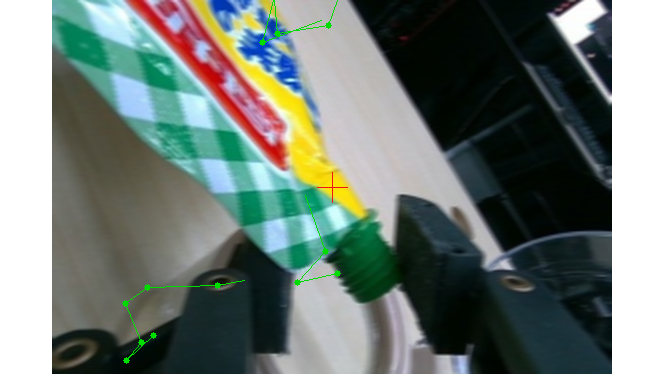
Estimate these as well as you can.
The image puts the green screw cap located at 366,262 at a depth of 9.5cm.
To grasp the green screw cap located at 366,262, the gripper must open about 1.7cm.
